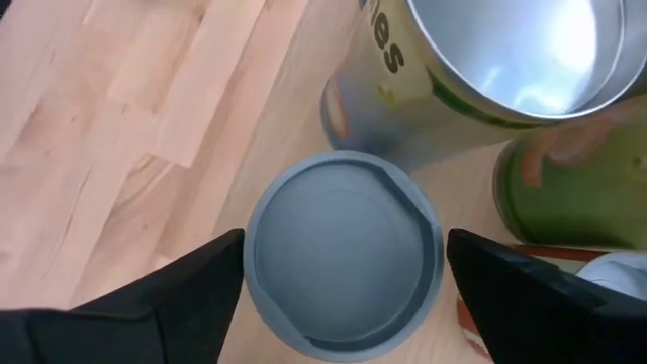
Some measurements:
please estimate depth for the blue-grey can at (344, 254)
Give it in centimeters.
11.1
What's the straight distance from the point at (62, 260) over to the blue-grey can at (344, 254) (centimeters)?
27.0
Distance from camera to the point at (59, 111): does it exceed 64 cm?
No.
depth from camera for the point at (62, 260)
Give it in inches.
10.4
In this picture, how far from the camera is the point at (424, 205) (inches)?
4.3
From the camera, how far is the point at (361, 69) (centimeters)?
10.0
